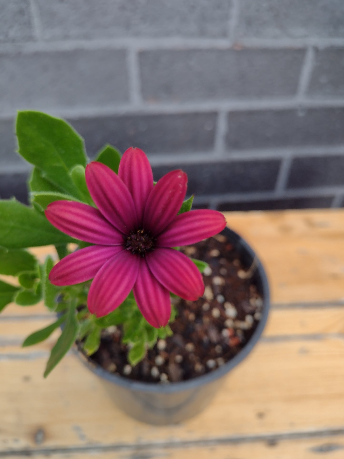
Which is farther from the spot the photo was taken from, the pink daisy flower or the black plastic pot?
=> The black plastic pot.
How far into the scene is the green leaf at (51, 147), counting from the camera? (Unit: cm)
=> About 28.0 centimetres.
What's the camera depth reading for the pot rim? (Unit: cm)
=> About 32.0 centimetres.
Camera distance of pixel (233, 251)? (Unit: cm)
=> About 40.5 centimetres.
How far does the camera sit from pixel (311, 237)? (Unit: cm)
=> About 47.8 centimetres.
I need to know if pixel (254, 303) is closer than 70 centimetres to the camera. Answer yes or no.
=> Yes.
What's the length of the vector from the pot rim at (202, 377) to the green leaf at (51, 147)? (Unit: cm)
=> About 15.4 centimetres.
